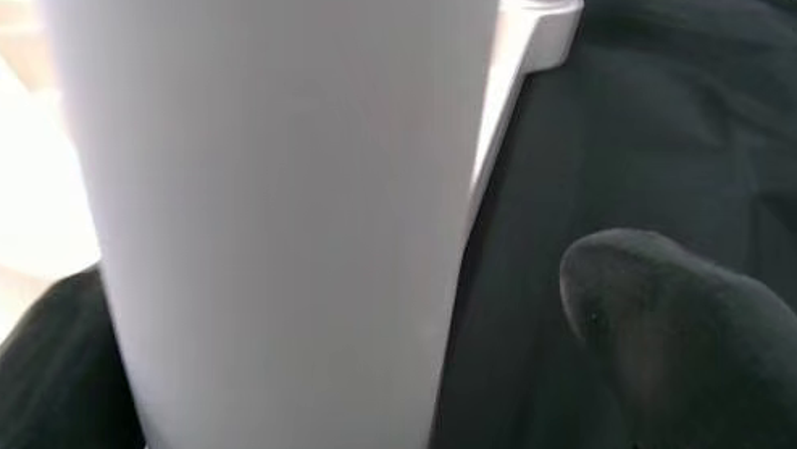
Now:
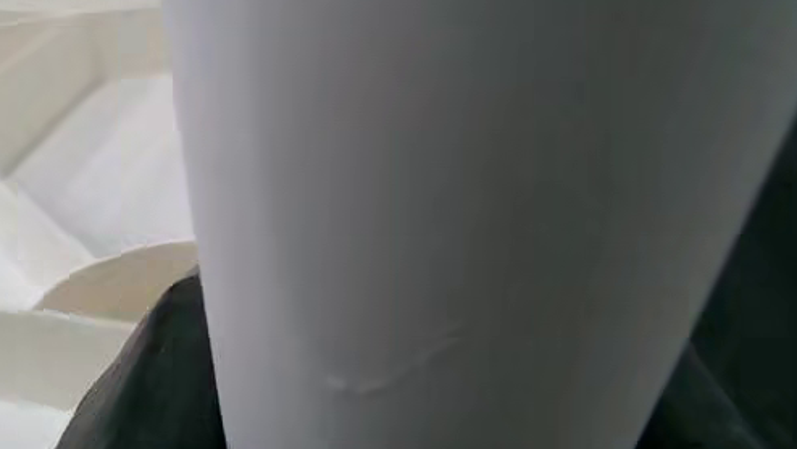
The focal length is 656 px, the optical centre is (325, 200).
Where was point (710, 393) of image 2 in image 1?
on the gripper
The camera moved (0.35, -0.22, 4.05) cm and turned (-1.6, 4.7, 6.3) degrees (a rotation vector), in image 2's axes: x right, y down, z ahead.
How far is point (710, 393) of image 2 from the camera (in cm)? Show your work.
In image 1: it moves with the camera, so can't triangulate
Estimated depth ≈ 6.2 cm
